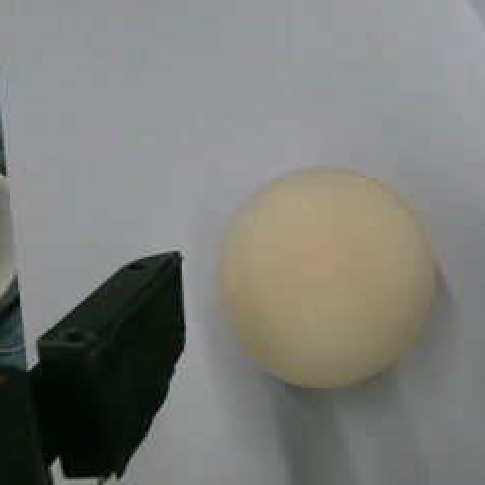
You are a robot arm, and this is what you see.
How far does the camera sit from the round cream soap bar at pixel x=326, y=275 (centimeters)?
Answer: approximately 12.1 centimeters
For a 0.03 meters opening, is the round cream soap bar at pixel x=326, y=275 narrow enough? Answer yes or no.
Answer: no
